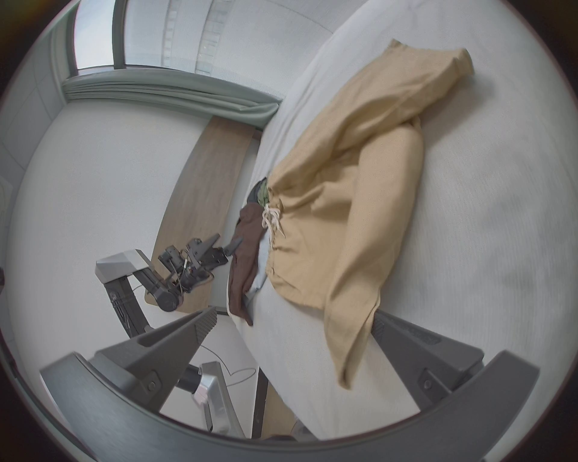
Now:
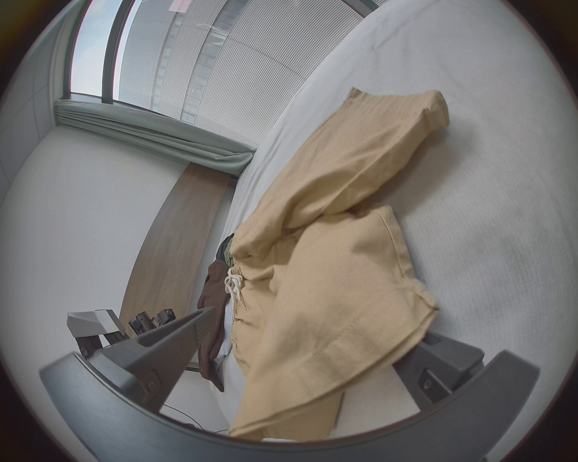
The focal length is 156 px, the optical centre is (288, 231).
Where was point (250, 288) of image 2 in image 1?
[289, 217]
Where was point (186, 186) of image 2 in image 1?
[211, 138]
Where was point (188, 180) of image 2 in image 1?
[212, 132]
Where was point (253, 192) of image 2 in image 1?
[285, 137]
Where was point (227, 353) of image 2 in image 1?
[259, 286]
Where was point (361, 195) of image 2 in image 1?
[408, 114]
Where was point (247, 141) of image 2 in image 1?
[271, 91]
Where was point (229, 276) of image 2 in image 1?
[267, 210]
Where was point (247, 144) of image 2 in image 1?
[272, 94]
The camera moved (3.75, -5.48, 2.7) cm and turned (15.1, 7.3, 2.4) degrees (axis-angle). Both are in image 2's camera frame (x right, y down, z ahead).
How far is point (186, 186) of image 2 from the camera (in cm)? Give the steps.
Match in image 1: (211, 138)
Lens distortion: too large to triangulate
Depth ≈ 105.1 cm
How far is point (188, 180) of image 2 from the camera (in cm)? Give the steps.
Match in image 1: (212, 132)
Lens distortion: too large to triangulate
Depth ≈ 107.6 cm
